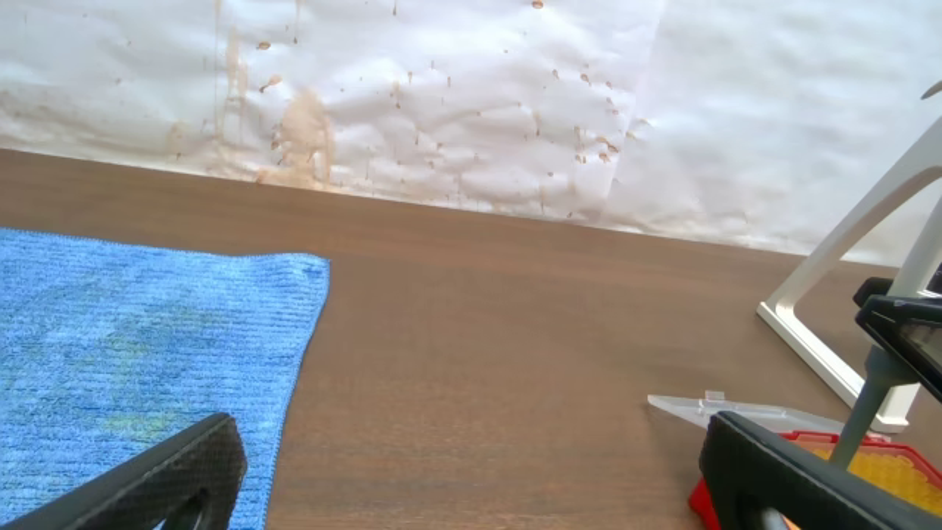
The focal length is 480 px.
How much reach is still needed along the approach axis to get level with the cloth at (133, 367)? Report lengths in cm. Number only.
16.1
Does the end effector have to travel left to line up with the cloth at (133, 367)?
yep
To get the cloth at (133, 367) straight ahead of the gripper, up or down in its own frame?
down
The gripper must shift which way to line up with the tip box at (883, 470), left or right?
right
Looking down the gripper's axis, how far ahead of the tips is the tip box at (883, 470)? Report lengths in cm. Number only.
13.3
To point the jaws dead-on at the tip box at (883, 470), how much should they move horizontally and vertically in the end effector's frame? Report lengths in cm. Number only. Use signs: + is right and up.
(23.2, -14.9)
